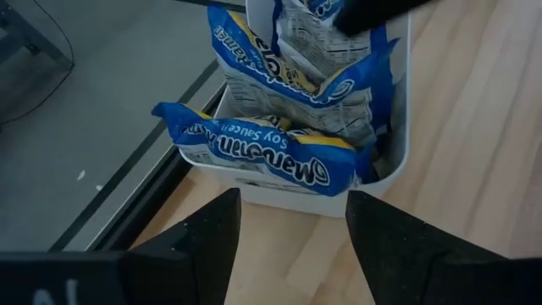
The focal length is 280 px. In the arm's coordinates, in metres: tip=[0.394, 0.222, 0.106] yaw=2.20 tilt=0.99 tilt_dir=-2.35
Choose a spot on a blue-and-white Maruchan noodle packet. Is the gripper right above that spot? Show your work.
Blue-and-white Maruchan noodle packet: pixel (307, 158)
Where the gripper would land: (325, 267)
Gap right in the image ≈ 0.005 m (measured parallel to the ground, though from here the point appears left of the landing spot)
Gap up in the image ≈ 0.024 m
Image right, in the arm's axes = (cos(yaw), sin(yaw)) = (cos(2.20), sin(2.20)) = (-0.589, 0.808)
Image up, in the arm's axes = (-sin(yaw), cos(yaw)) = (-0.808, -0.589)
Move = gap right × image right + gap up × image up = 0.005 × (-0.589, 0.808) + 0.024 × (-0.808, -0.589) = (-0.022, -0.010) m
Goal = tip + move = (0.394, 0.222) + (-0.022, -0.010) = (0.372, 0.212) m
Length of the move = √((-0.022)² + (-0.010)²) = 0.024 m
Lined up (within 0.02 m)? 0.024 ≥ 0.02, so no
